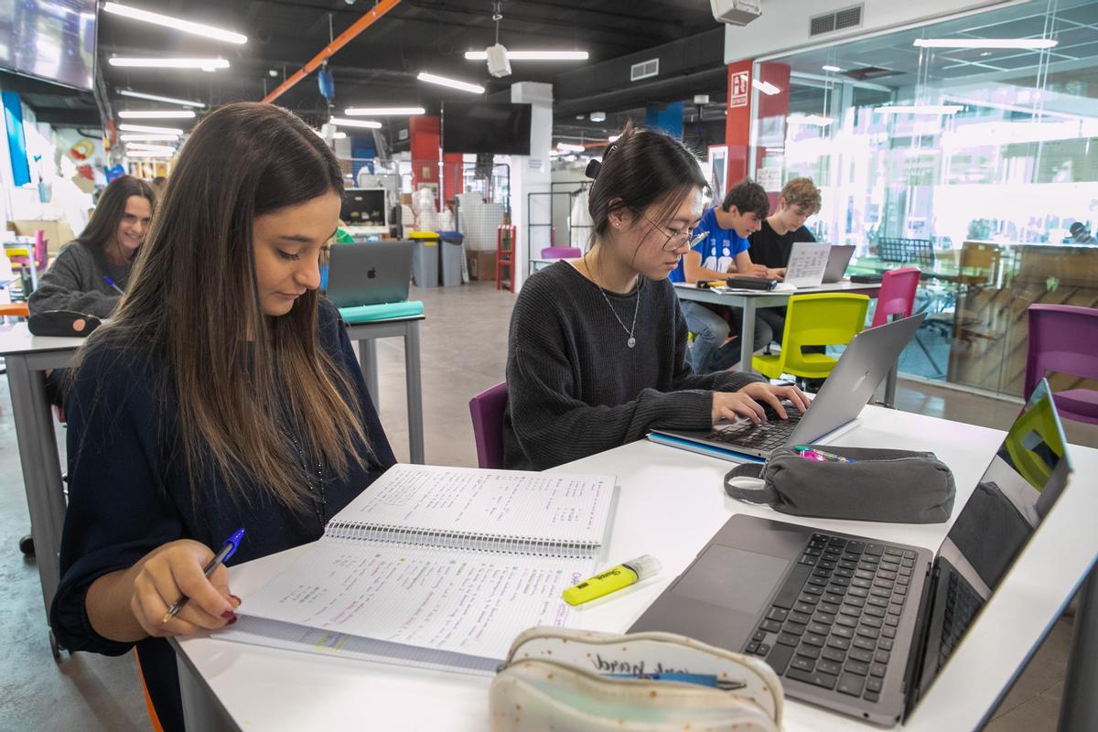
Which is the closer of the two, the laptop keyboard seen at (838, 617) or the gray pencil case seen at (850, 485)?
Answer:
The laptop keyboard.
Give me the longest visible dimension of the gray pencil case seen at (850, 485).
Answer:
~9.1 inches.
